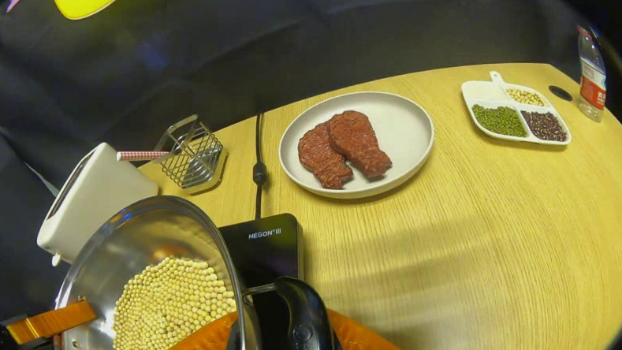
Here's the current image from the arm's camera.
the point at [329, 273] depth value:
23.3 centimetres.
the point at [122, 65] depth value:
37.6 centimetres.
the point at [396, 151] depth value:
31.2 centimetres.
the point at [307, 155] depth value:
33.2 centimetres.
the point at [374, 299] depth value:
19.9 centimetres.
